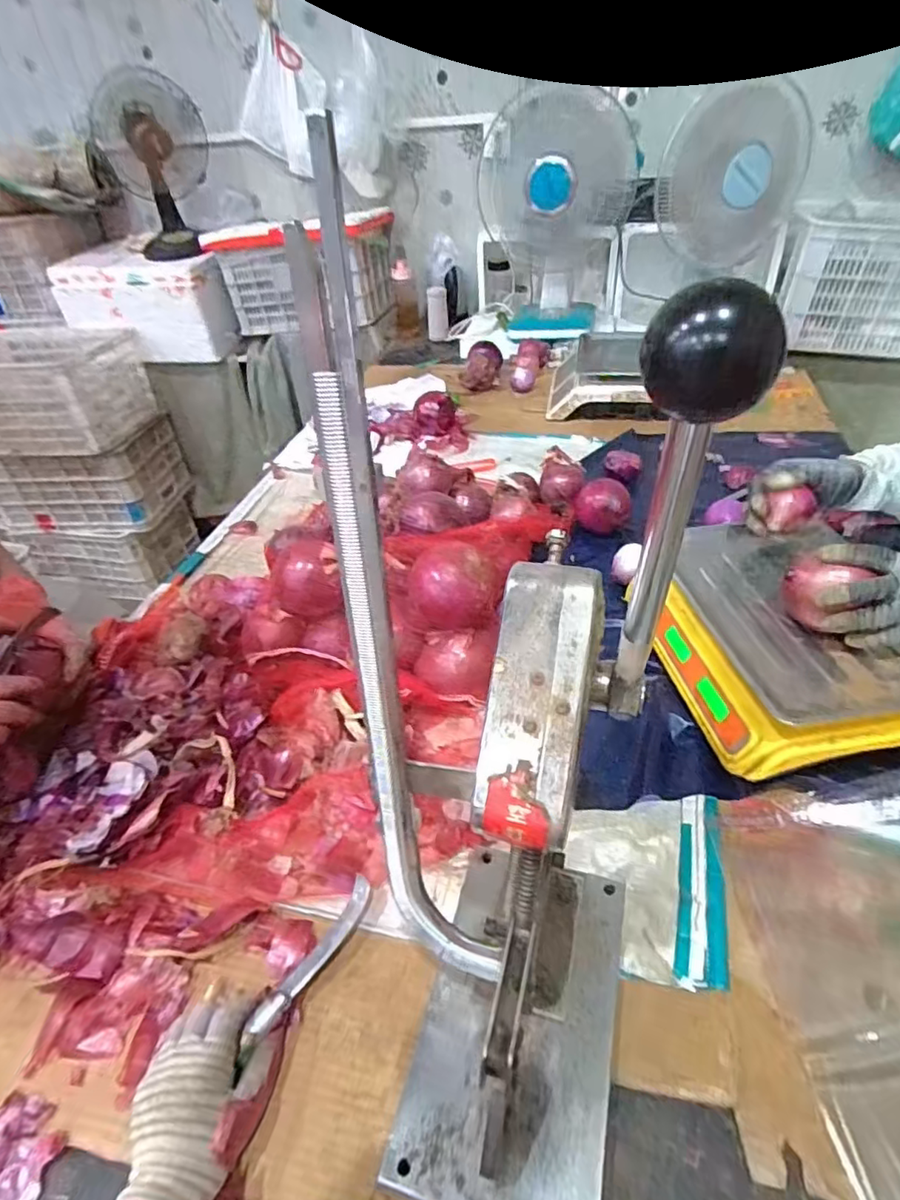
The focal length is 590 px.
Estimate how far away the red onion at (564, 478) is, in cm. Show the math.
Endpoints: (571, 459), (543, 503)
Real size ≈ 9.0 cm
Apparent size = √((571 − 543)² + (503 − 459)²) = 52 px
Distance from the camera = focal length × real size / apparent size = 590 × 9.0 / 52 = 102.1 cm
